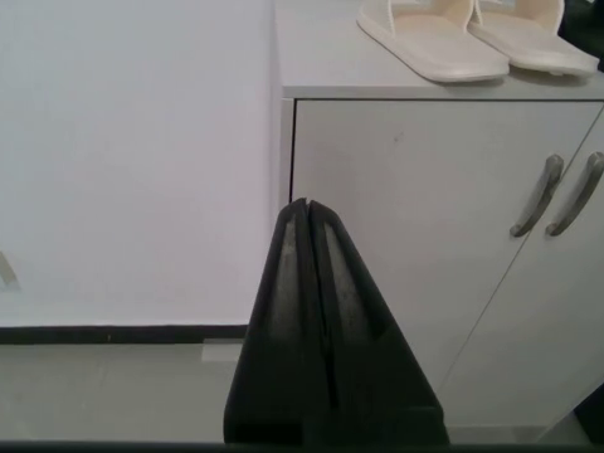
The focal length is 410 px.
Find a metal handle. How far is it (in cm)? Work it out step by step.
Pixel: (598, 161)
Edge pixels: (554, 235), (603, 153)
Span in the image = √((603 - 554)² + (235 - 153)²) = 96 px
Physical span ≈ 7.2 cm
Depth = focal length · physical span / span in the image = 410 · 7.2 / 96 = 30.8 cm
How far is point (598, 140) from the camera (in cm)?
28.3
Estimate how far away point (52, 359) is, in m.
0.76
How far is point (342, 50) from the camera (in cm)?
28.9
